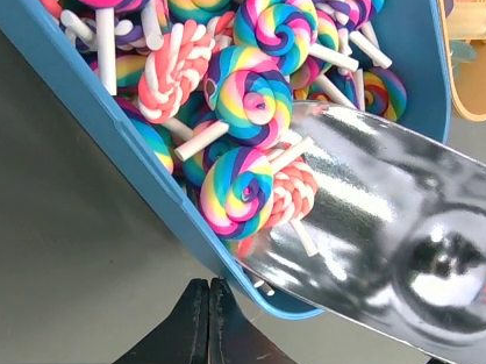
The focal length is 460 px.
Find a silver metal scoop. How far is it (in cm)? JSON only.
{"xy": [442, 256], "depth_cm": 14.5}
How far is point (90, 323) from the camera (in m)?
0.16
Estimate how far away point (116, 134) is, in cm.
9.9
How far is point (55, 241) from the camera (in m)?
0.14
